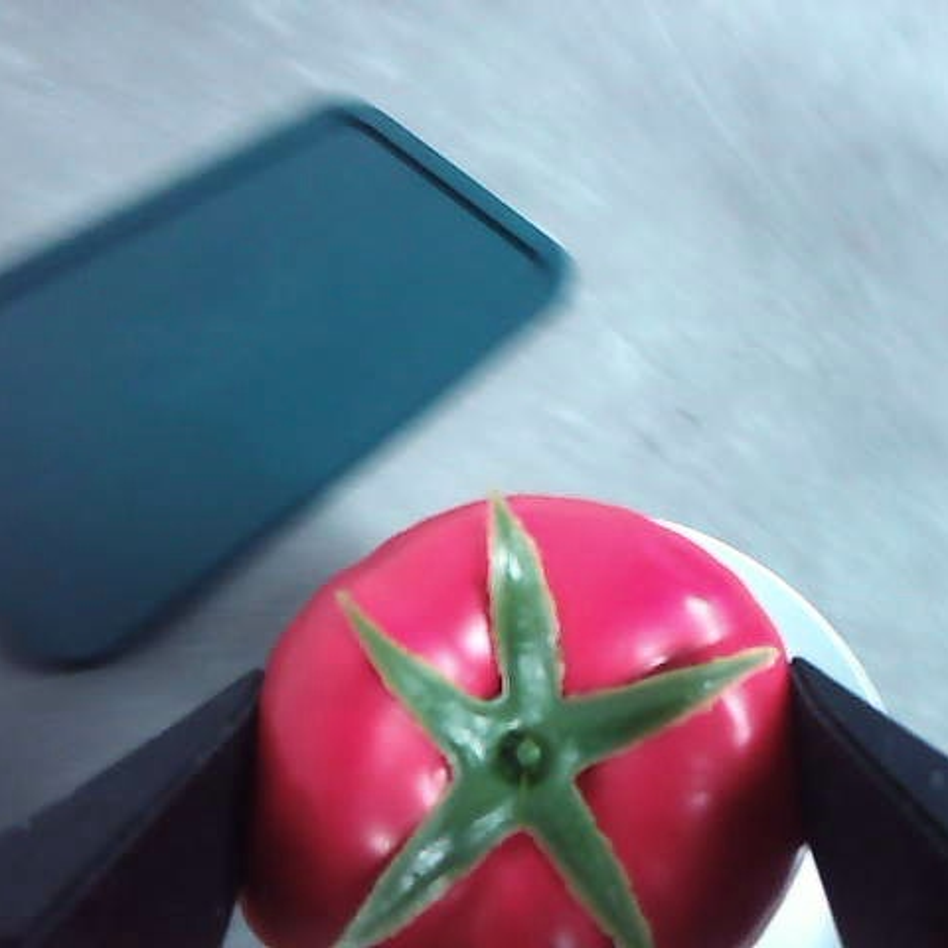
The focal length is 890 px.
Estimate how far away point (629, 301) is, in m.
0.418
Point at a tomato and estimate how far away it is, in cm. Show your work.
Location: (388, 785)
Opposite edges: (259, 721), (787, 721)
Span in pixels = 787 − 259 = 528 px
Actual span ≈ 6.6 cm
Depth = focal length × actual span / span in pixels = 890 × 6.6 / 528 = 11.1 cm
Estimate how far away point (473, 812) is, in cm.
10.3
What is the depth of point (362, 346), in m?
0.374
